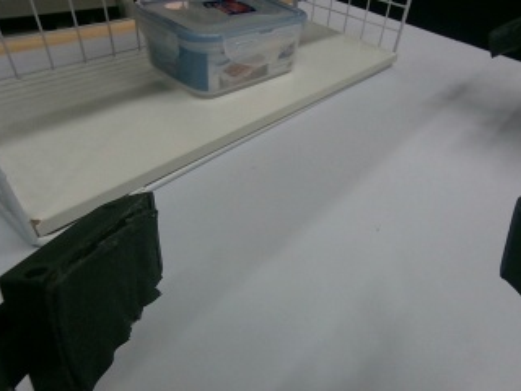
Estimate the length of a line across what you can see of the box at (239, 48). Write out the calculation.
True size ≈ 12.1 cm
Opposite edges: (148, 48), (295, 48)
Apparent size = 295 − 148 = 147 px
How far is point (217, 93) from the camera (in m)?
0.279
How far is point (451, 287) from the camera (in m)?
0.190
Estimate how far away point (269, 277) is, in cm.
18.0
